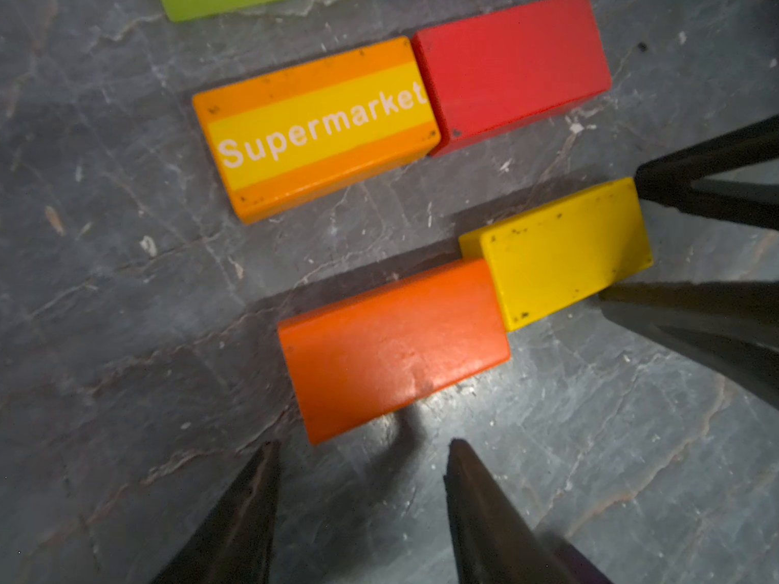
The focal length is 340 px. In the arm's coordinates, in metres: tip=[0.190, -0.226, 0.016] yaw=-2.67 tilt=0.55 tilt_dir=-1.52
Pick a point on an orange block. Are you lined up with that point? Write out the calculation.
Orange block: pixel (392, 347)
Going straight down, the gripper lands at: (353, 452)
Offset right in the picture: about 0.007 m
Offset up in the picture: about 0.033 m
Picture right, in the arm's axes = (cos(yaw), sin(yaw)) = (cos(-2.67), sin(-2.67)) = (-0.891, -0.454)
Picture up, in the arm's axes = (-sin(yaw), cos(yaw)) = (0.454, -0.891)
Move = offset right * picture right + offset up * picture up = 0.007 * (-0.891, -0.454) + 0.033 * (0.454, -0.891) = (0.009, -0.033) m
New position = tip + move = (0.190, -0.226) + (0.009, -0.033) = (0.199, -0.259) m
Length of the move = sqrt(0.009^2 + (-0.033)^2) = 0.034 m
Lined up (within 0.02 m)? 0.034 >= 0.02, so no
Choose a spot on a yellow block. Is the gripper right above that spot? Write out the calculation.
Yellow block: pixel (560, 249)
Going straight down, the gripper lands at: (353, 452)
Offset right in the picture: about 0.062 m
Offset up in the picture: about 0.057 m
Picture right, in the arm's axes = (cos(yaw), sin(yaw)) = (cos(-2.67), sin(-2.67)) = (-0.891, -0.454)
Picture up, in the arm's axes = (-sin(yaw), cos(yaw)) = (0.454, -0.891)
Move = offset right * picture right + offset up * picture up = 0.062 * (-0.891, -0.454) + 0.057 * (0.454, -0.891) = (-0.029, -0.079) m
New position = tip + move = (0.190, -0.226) + (-0.029, -0.079) = (0.161, -0.305) m
Length of the move = sqrt((-0.029)^2 + (-0.079)^2) = 0.084 m
Lined up (within 0.02 m)? 0.084 >= 0.02, so no
